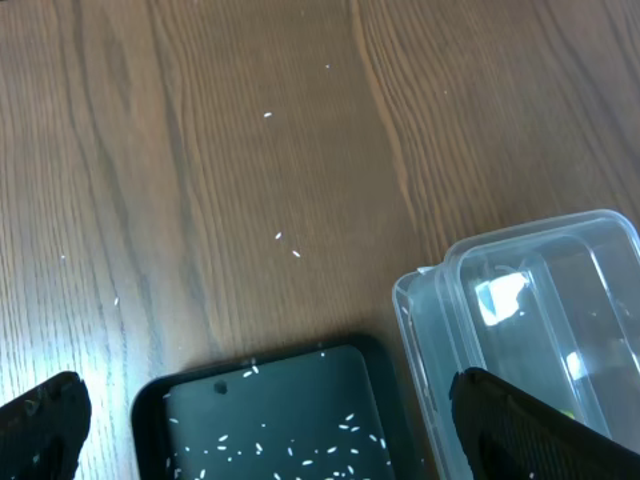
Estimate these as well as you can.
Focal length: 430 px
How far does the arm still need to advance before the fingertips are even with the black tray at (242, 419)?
Along where the gripper points, the separation between its tips and the black tray is 164 mm.
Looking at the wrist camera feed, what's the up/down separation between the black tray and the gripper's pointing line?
Measured in the wrist cam image, the black tray's vertical distance from the end effector's aim line is 193 mm down.
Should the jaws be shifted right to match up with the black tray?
nope
